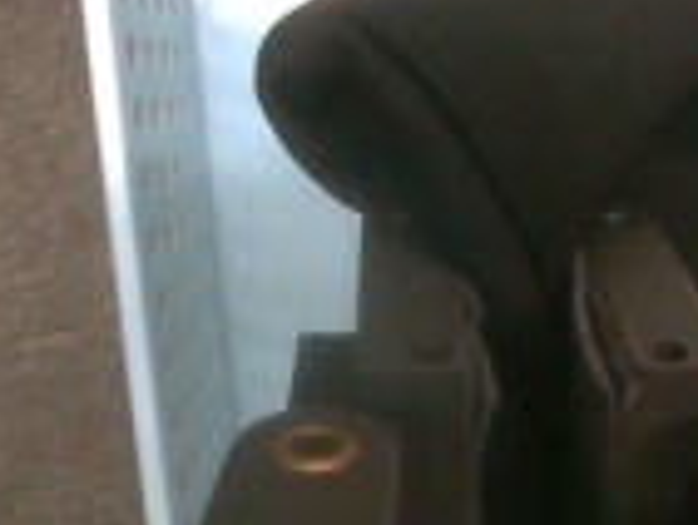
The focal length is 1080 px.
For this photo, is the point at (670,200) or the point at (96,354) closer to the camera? the point at (670,200)
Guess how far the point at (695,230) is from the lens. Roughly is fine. 14 cm
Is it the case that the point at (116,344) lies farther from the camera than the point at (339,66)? yep
